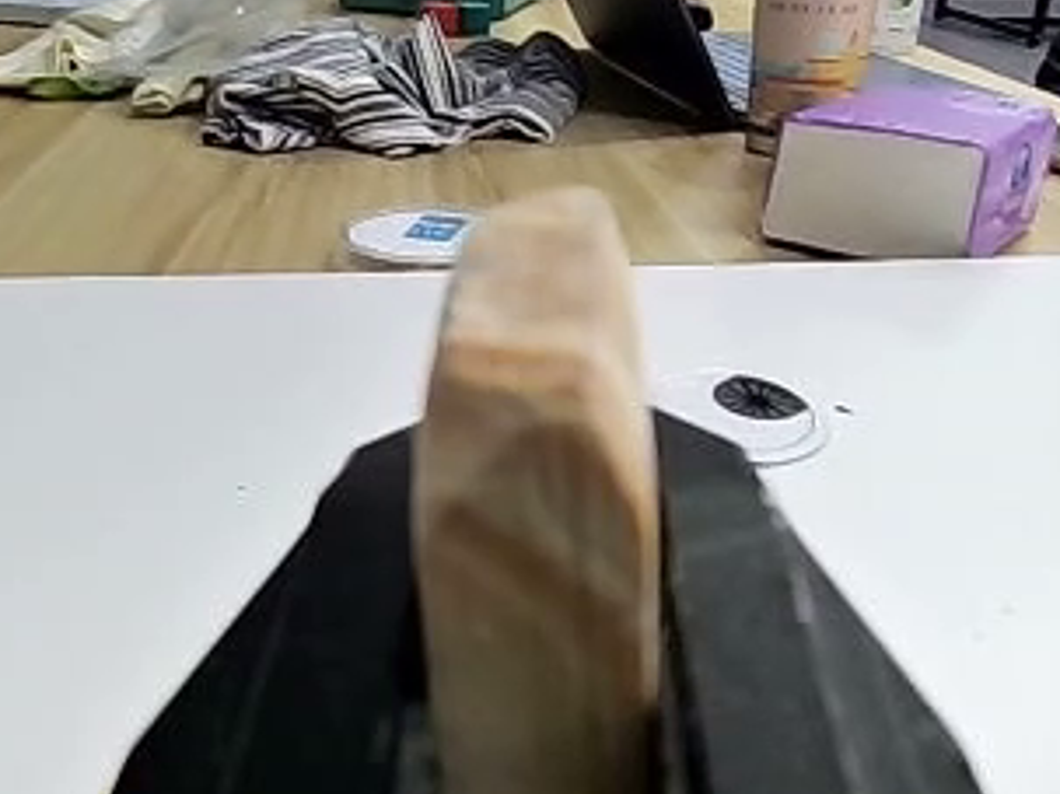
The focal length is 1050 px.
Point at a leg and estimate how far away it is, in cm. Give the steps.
Pixel: (540, 438)
Edge pixels: (423, 647), (657, 642)
Size in pixels = sqrt((657 - 423)**2 + (647 - 642)**2) = 234 px
Physical size ~ 1.4 cm
Depth = focal length * physical size / size in pixels = 1050 * 1.4 / 234 = 6.3 cm
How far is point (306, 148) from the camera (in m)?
0.520
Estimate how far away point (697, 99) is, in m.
0.592
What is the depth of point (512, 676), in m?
0.062
